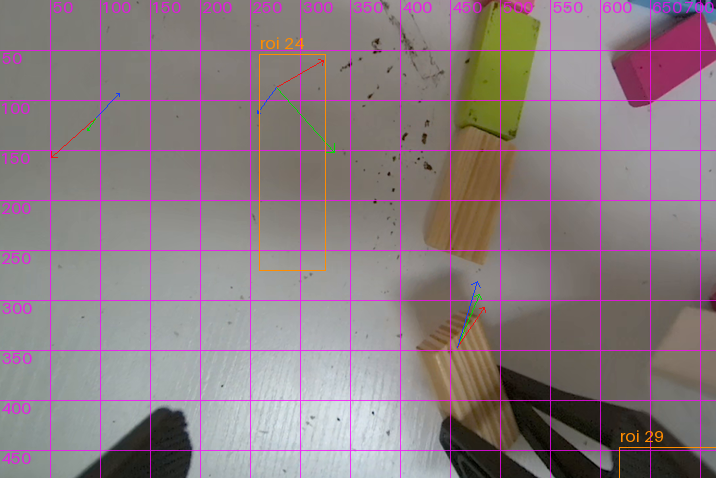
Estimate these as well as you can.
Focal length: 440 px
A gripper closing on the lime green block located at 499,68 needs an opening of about 3.3 cm.
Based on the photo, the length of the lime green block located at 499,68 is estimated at 6.1 cm.
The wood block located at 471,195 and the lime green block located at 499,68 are 6.1 cm apart.
